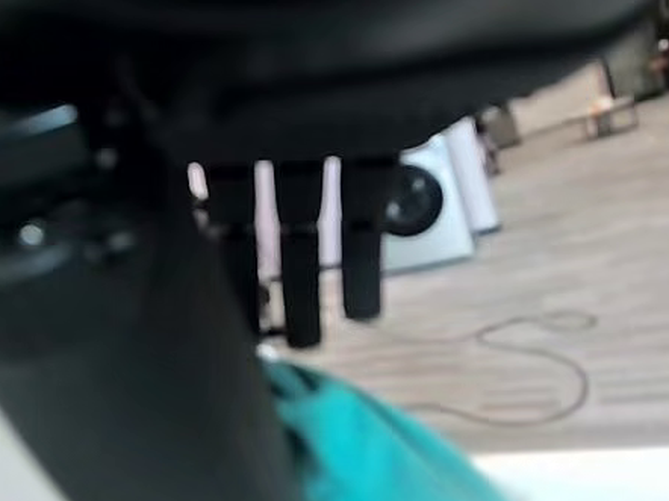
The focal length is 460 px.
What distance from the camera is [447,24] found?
1.91 inches

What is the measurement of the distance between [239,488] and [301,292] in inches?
2.34

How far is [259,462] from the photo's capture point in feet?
0.271

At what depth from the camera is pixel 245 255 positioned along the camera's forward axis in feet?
0.341

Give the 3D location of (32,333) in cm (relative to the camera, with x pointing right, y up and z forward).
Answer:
(-3.7, -1.0, 5.4)

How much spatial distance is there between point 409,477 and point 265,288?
6.7 cm

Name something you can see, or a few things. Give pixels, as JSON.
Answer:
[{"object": "teal cloth", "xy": [403, 494]}]

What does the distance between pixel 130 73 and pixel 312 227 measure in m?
0.082

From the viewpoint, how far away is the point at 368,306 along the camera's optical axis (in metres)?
0.138

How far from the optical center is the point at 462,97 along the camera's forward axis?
0.059 m

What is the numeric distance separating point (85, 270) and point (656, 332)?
1232 mm

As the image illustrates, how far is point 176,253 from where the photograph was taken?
0.204 feet

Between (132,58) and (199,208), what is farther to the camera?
(199,208)

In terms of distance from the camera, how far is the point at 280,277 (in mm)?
132

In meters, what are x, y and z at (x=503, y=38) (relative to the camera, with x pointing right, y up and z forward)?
(0.019, 0.024, 0.052)

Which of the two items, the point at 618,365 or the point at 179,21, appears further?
the point at 618,365

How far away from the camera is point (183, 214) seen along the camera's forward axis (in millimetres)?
64
